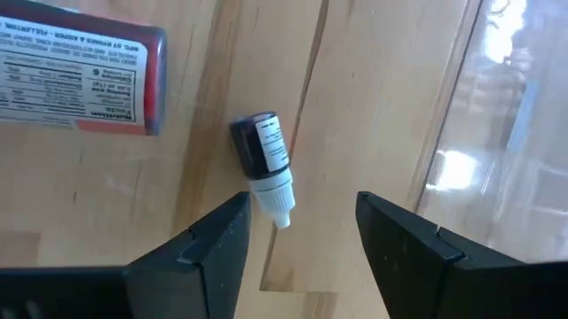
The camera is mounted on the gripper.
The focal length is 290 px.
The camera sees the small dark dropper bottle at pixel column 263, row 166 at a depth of 11.1 cm.
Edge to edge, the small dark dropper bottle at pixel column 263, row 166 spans 1.8 cm.
